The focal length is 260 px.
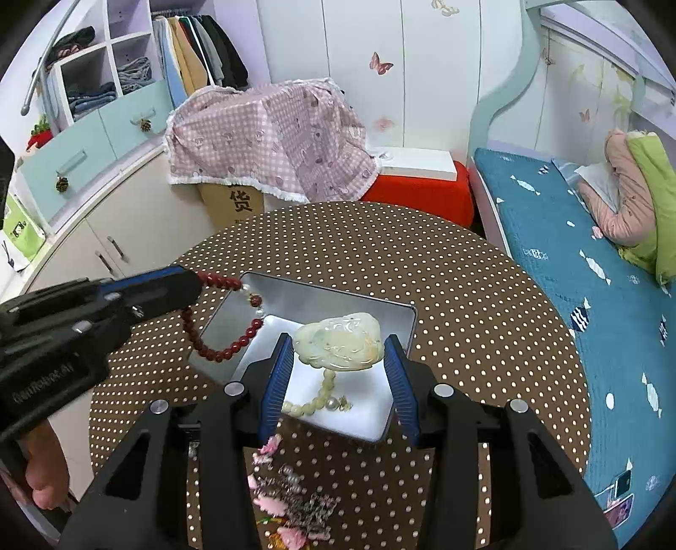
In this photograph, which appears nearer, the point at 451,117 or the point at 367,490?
the point at 367,490

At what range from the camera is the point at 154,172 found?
760mm

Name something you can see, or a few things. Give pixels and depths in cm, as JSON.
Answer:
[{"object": "round brown polka-dot table", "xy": [465, 275], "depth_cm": 26.9}, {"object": "teal blue cover", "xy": [549, 220], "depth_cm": 73.9}, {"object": "shallow silver metal tray", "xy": [321, 296], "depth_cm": 19.7}, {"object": "shallow rectangular metal tin", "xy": [393, 311], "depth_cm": 18.0}]

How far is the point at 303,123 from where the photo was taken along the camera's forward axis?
93.0cm

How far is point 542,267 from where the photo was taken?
1.975 ft

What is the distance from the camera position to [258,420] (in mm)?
67

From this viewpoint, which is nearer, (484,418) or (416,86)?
(484,418)

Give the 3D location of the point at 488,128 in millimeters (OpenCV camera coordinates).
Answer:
(813, -791, 1075)

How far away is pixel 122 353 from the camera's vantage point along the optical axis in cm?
23.8

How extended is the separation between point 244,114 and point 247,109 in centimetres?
2.2

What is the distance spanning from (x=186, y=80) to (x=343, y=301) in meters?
1.227

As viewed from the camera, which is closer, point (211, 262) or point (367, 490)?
point (367, 490)

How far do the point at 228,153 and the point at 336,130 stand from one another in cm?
51.0

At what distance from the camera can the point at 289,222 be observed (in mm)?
372

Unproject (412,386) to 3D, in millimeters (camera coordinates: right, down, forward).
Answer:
(25, 38, 79)

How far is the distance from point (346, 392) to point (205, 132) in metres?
0.982

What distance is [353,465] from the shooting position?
6.19 inches

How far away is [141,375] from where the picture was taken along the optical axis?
21.8 cm
